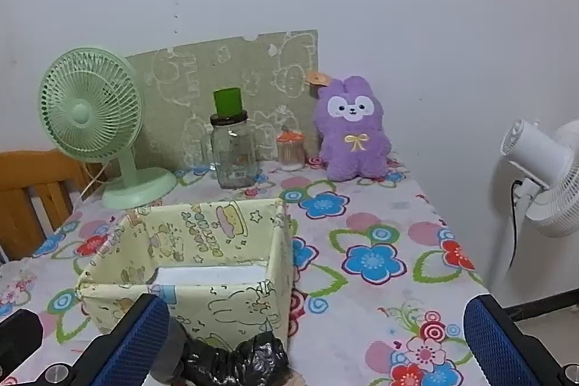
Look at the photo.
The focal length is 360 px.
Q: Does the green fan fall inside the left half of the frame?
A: yes
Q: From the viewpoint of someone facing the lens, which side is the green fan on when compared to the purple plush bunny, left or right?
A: right
